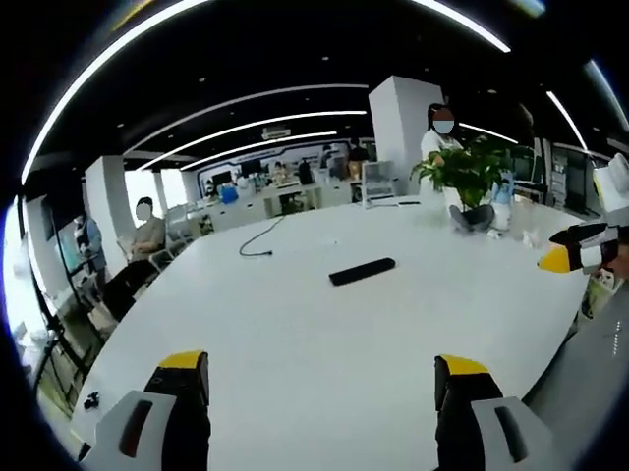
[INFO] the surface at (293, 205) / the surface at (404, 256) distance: 3.29 m
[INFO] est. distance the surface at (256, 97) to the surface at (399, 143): 2.53 m
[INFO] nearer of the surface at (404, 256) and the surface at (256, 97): the surface at (404, 256)
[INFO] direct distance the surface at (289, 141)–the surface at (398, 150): 2.71 m
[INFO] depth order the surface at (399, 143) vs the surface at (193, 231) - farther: the surface at (399, 143)
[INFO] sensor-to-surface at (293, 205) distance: 3.57 m
